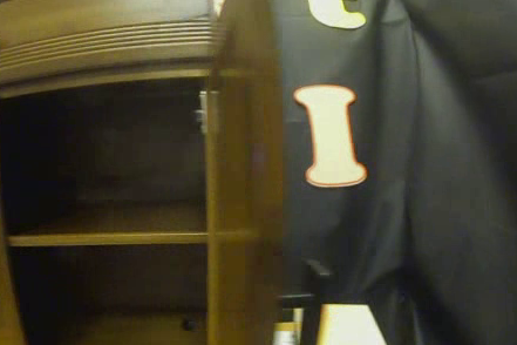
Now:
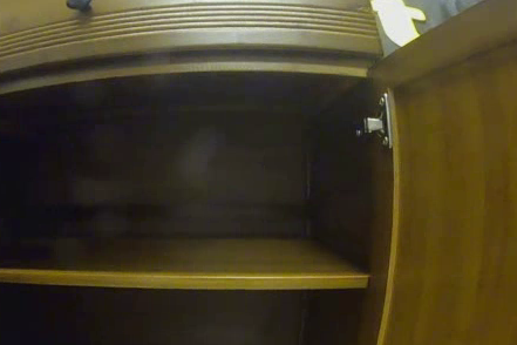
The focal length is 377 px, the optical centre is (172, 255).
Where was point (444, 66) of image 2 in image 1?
[225, 71]
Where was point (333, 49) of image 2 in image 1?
[175, 58]
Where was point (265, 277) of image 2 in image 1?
[127, 237]
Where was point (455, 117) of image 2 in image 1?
[229, 112]
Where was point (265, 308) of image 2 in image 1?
[182, 267]
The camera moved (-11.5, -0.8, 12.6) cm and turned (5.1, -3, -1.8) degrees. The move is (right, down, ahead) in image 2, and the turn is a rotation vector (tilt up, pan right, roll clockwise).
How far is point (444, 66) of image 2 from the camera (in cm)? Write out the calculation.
In image 1: (225, 71)
Lens distortion: too large to triangulate
Depth ≈ 17.2 cm
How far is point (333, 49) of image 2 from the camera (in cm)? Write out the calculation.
In image 1: (175, 58)
Lens distortion: too large to triangulate
Depth ≈ 27.4 cm
